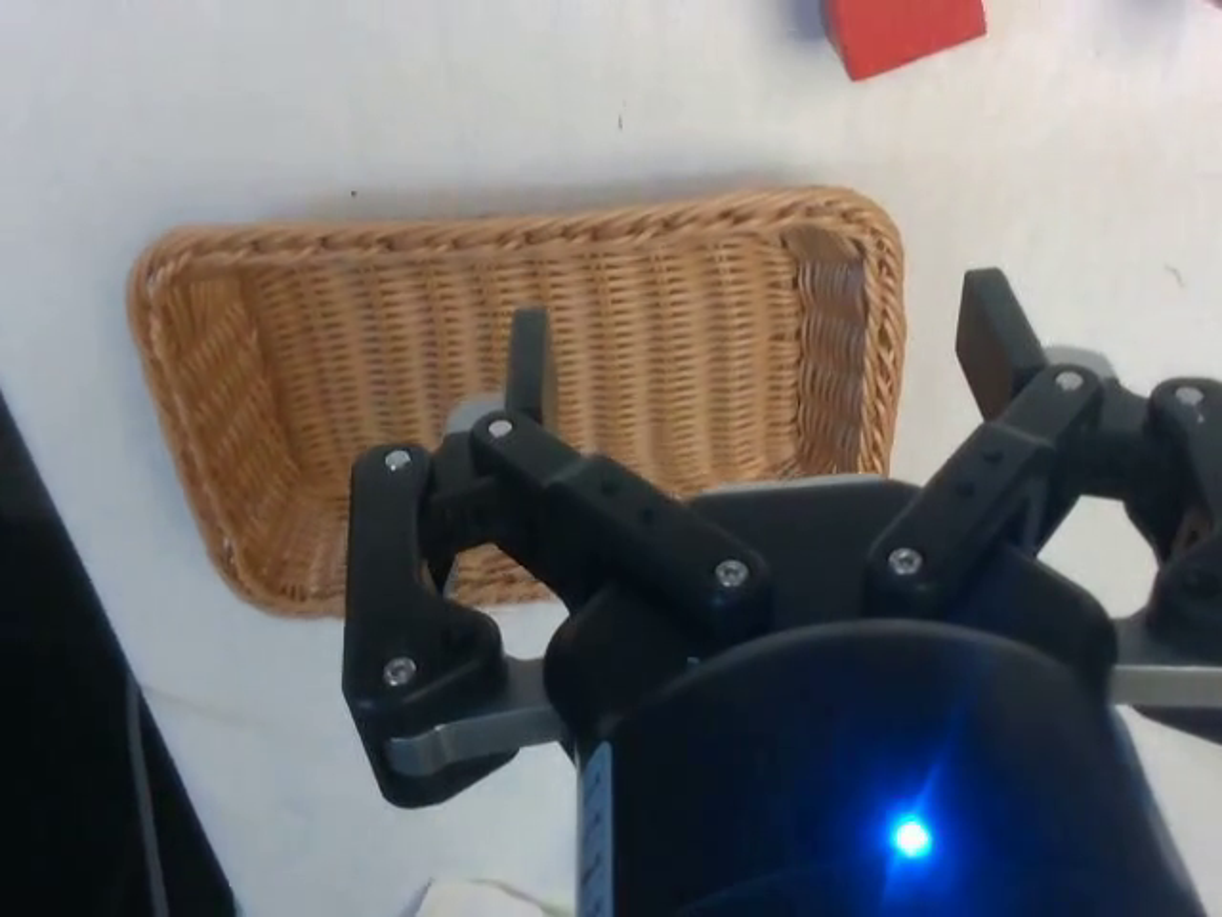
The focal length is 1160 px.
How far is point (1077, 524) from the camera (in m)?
0.607
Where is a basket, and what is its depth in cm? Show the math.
Pixel: (249, 480)
Endpoints: (163, 427), (902, 378)
Span in the image = √((902 − 163)² + (427 − 378)²) = 741 px
Physical span ≈ 30.2 cm
Depth = focal length × physical span ÷ span in the image = 1160 × 30.2 ÷ 741 = 47.3 cm
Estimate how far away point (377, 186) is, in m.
0.480
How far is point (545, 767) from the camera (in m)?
0.713
